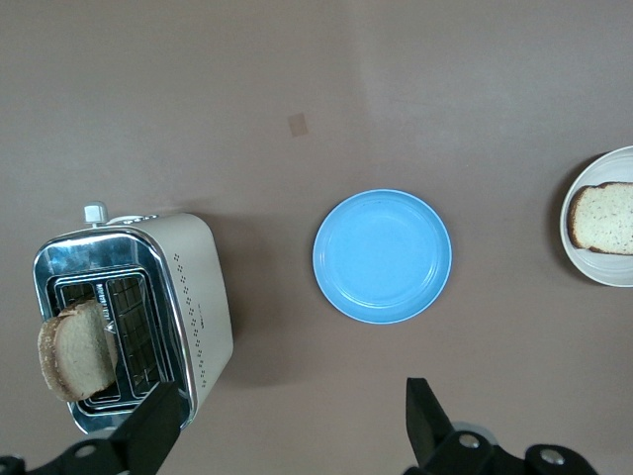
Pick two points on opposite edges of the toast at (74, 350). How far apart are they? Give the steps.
Real size ≈ 9.6 cm
Endpoints: (62, 311), (90, 396)
Size in the image = √((90 − 62)² + (396 − 311)²) = 89 px
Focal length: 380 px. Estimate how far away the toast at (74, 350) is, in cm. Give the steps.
Distance from the camera = focal length × real size ÷ size in the image = 380 × 9.6 ÷ 89 = 41.0 cm
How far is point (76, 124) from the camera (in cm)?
56.1
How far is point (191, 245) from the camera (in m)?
0.485
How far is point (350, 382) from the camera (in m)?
0.614
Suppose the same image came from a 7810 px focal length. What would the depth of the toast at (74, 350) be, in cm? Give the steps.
Distance from the camera = focal length × real size ÷ size in the image = 7810 × 9.6 ÷ 89 = 842.4 cm
